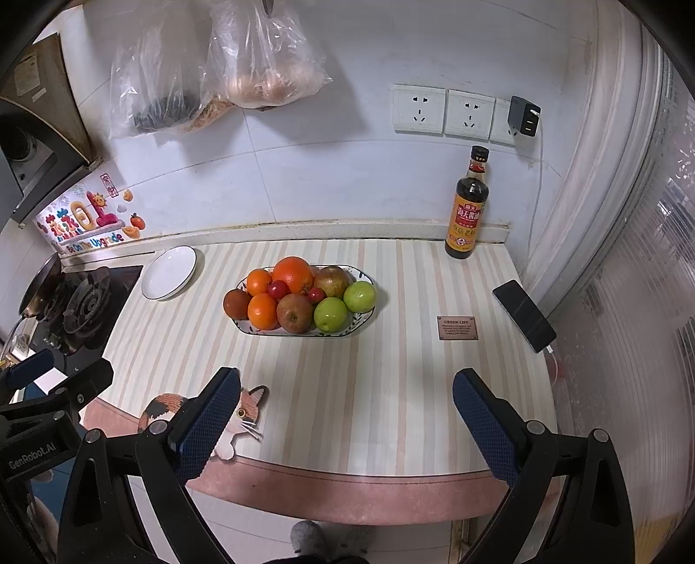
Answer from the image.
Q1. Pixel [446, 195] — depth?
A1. 50.3cm.

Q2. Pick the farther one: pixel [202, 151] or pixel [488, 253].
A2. Pixel [488, 253].

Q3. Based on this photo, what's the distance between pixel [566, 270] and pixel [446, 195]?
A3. 30.6cm.

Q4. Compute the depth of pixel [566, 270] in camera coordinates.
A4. 41.8cm.

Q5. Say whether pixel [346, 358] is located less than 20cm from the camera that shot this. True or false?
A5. False.

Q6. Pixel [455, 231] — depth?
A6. 50.2cm.

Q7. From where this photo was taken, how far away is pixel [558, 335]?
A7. 47.2cm.

